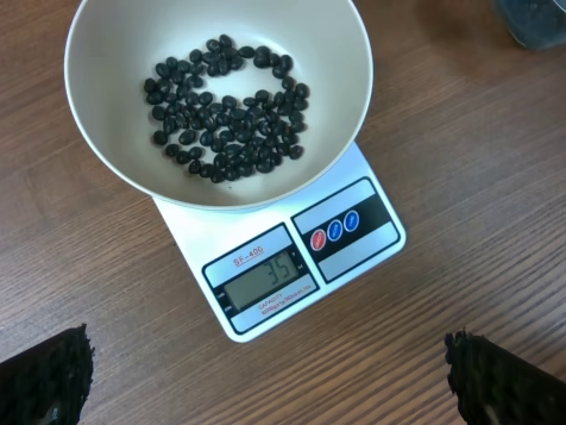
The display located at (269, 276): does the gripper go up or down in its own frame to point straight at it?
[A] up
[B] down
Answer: [B] down
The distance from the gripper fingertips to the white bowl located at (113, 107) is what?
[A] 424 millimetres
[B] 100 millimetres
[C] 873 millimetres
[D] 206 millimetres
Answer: [D] 206 millimetres
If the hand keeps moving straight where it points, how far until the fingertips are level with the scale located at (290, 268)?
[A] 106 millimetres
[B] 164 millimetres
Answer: [B] 164 millimetres
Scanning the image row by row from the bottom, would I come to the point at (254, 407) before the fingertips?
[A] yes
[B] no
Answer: [A] yes
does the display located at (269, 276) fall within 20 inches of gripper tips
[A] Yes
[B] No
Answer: [A] Yes
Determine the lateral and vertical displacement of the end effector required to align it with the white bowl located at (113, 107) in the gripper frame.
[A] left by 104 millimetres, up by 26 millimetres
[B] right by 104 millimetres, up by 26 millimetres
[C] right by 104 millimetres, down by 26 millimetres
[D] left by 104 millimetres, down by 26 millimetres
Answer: [A] left by 104 millimetres, up by 26 millimetres
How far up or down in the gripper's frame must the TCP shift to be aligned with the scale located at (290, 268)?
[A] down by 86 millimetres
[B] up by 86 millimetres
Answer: [A] down by 86 millimetres
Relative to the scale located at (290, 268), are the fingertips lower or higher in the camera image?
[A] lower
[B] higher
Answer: [A] lower
